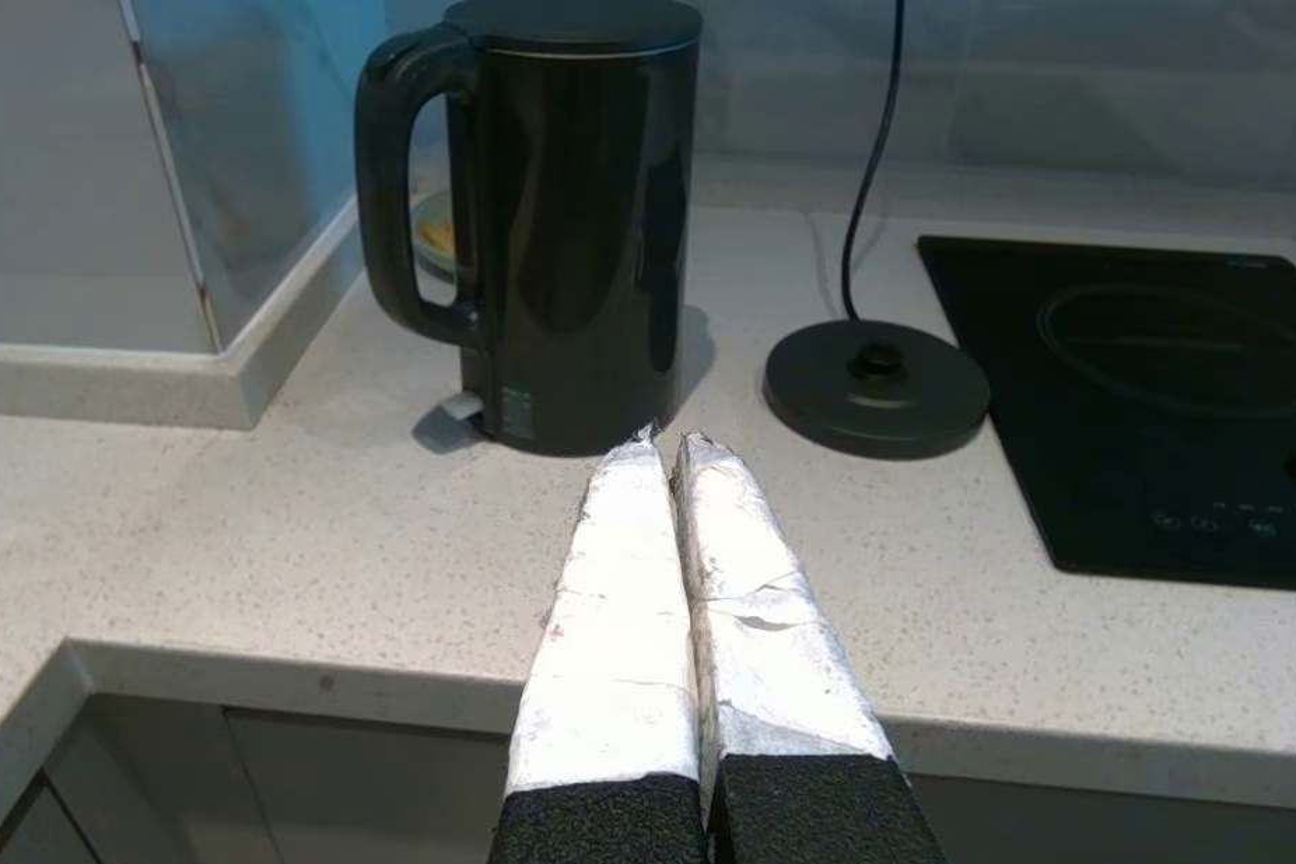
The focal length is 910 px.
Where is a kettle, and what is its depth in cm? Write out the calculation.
Pixel: (574, 224)
Opposite edges: (359, 208), (686, 231)
Apparent span = √((686 − 359)² + (231 − 208)²) = 328 px
Real span ≈ 17.3 cm
Depth = focal length × real span / apparent span = 910 × 17.3 / 328 = 48.0 cm
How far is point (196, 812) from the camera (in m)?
0.552
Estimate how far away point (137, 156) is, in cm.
47.2
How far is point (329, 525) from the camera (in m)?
0.492
